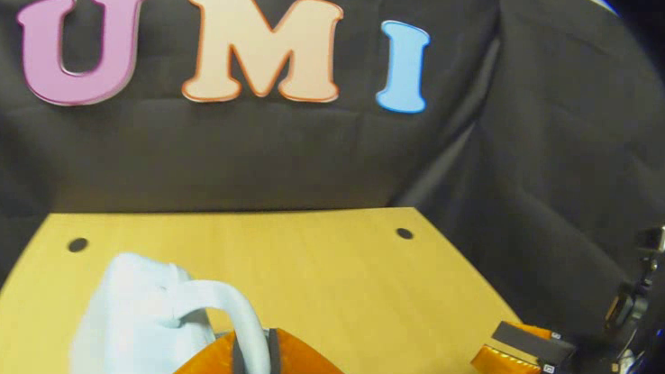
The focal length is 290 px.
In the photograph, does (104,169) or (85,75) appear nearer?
(85,75)

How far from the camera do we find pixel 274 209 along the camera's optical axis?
2.587 ft

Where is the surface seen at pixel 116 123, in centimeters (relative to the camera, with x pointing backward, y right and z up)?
(-47.7, -44.7, 17.1)

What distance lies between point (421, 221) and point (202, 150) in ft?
2.285

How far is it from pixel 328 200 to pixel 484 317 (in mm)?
568

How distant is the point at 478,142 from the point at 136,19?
1033 mm

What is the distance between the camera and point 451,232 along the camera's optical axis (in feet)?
3.207

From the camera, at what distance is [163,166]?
582 mm

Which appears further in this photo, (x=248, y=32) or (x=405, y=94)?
(x=405, y=94)

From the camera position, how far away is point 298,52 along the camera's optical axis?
587 millimetres

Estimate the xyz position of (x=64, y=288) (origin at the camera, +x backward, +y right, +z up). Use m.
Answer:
(-0.327, -0.484, -0.212)

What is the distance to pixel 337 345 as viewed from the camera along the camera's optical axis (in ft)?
1.362

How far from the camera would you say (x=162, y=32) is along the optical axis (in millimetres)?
427

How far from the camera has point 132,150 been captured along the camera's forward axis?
52.6 centimetres

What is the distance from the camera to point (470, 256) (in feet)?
3.324

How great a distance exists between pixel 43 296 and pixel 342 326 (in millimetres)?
573

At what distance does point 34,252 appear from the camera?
359mm

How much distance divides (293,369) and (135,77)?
622mm

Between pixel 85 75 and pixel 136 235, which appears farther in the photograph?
pixel 136 235

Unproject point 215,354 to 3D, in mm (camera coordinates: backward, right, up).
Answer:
(-93, -44, -79)

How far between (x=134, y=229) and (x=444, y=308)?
0.746m
